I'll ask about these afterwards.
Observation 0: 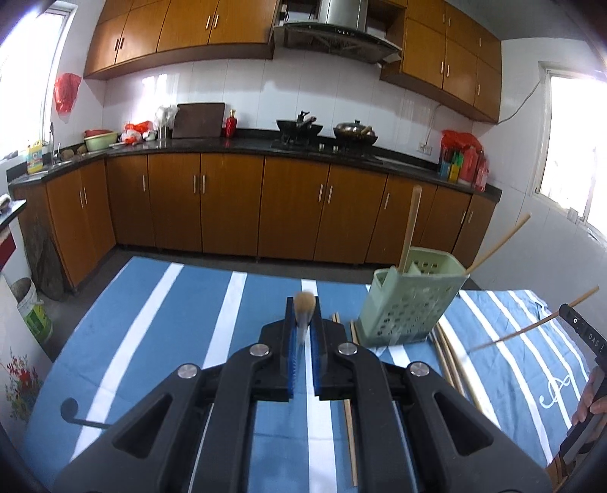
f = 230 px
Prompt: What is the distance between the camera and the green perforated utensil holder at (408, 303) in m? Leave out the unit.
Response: 0.28

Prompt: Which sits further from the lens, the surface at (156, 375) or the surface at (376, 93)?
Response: surface at (376, 93)

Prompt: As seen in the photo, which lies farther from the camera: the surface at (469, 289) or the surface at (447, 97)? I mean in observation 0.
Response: surface at (469, 289)

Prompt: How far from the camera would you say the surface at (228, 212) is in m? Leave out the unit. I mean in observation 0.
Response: 1.39

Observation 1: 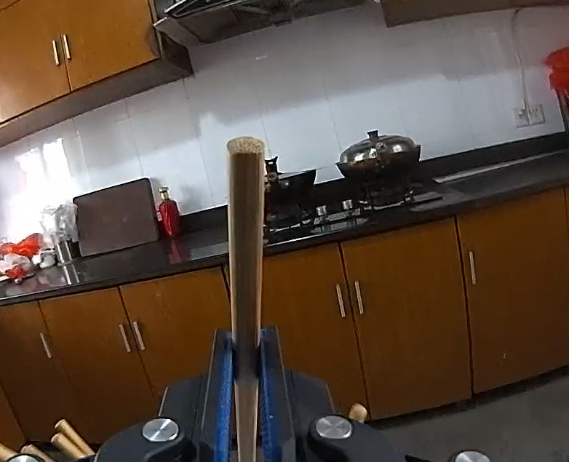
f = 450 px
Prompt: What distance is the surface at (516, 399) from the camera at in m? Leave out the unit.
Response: 1.42

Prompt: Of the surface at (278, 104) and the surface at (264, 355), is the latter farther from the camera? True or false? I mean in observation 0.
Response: false

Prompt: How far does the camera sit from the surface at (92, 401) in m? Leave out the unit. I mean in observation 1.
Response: 1.58

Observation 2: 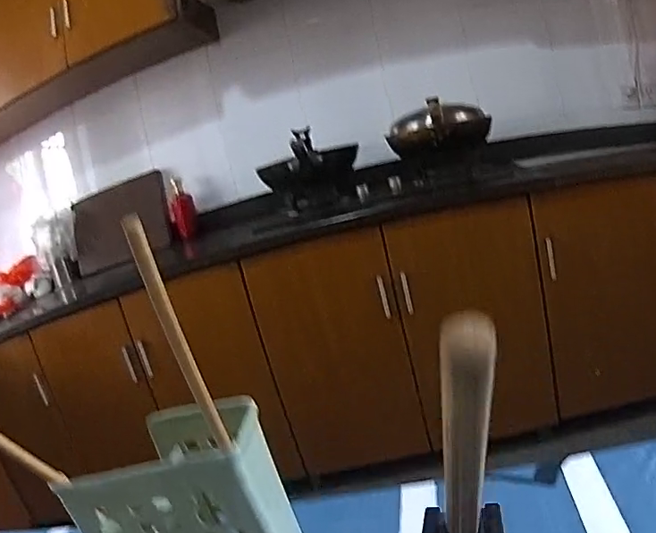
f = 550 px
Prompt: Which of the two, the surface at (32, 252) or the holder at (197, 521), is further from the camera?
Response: surface at (32, 252)

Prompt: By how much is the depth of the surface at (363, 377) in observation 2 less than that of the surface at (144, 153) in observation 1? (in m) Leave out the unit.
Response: 0.51

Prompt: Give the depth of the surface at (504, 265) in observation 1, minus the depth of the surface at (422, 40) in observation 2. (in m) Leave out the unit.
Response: -0.48

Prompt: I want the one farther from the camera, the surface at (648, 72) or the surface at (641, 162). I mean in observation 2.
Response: surface at (648, 72)

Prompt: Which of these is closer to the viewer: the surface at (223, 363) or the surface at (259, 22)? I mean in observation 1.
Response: surface at (223, 363)

